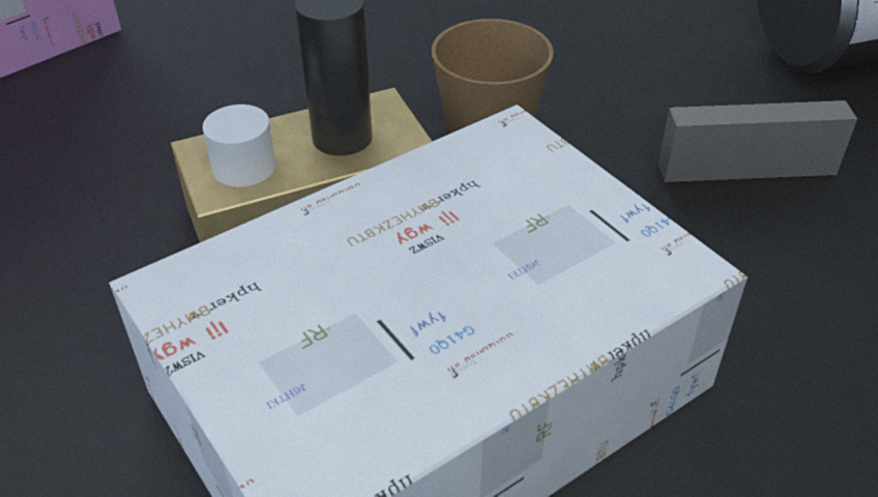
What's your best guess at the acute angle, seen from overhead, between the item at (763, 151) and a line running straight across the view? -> 3 deg.
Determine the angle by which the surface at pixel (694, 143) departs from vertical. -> 0 deg.
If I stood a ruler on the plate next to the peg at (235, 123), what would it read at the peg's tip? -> 1.8cm.
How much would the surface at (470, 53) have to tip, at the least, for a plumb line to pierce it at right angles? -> 81 deg.
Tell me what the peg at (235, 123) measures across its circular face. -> 2.2cm.
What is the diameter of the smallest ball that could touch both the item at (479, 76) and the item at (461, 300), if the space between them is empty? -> 2.5cm.
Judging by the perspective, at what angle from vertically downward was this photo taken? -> 46 deg.
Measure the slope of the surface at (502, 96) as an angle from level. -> 81 deg.
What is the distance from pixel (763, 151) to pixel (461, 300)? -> 16.4cm.
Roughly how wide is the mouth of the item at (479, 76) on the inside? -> 4.3cm.
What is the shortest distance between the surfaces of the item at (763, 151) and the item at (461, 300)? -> 5.9cm.
